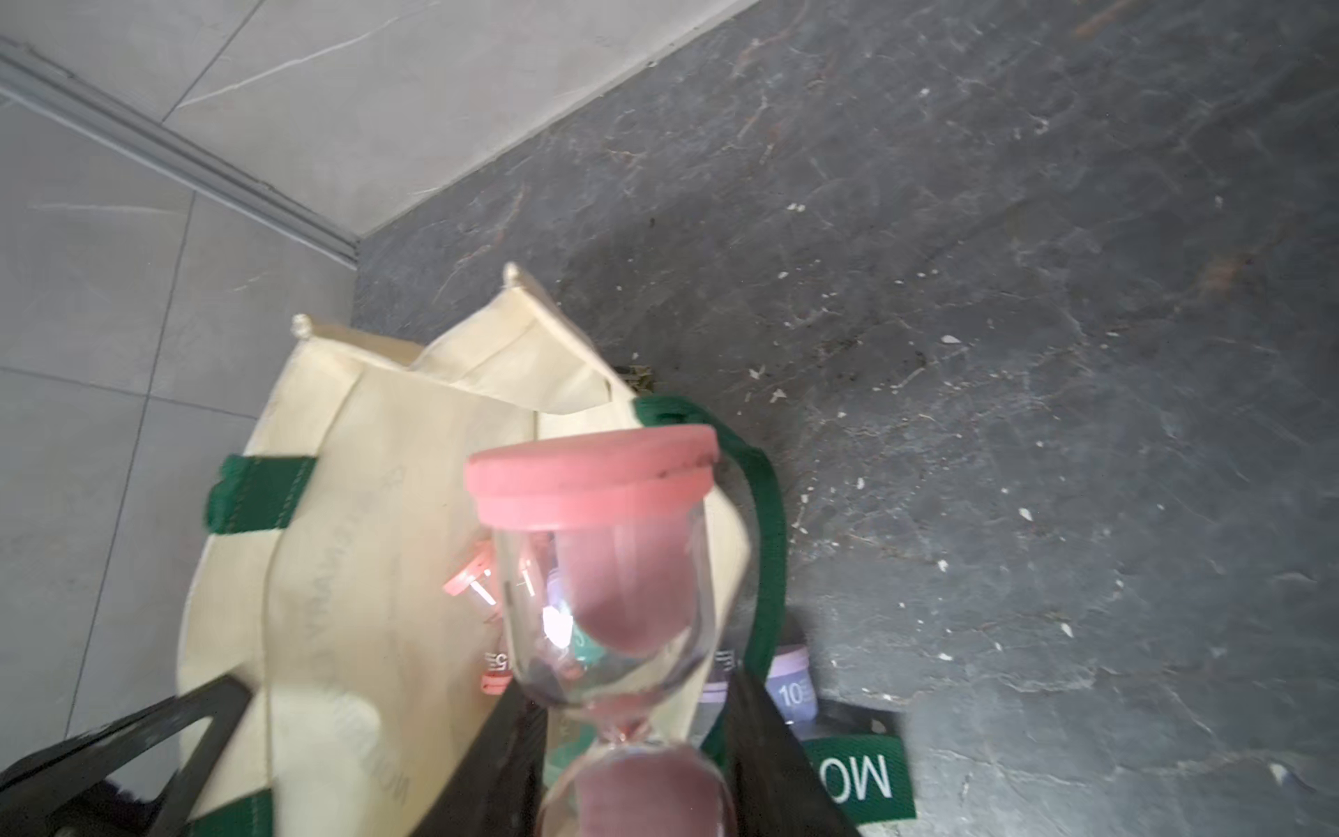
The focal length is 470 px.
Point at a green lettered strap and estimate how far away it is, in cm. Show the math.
Pixel: (258, 492)
Endpoints: (259, 529), (261, 457)
Size in the image = √((261 - 259)² + (529 - 457)²) = 72 px
Actual size ≈ 3.5 cm
Depth = focal length × actual size / size in the image = 470 × 3.5 / 72 = 22.8 cm
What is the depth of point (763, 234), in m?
0.383
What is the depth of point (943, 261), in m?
0.314
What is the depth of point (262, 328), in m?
0.652
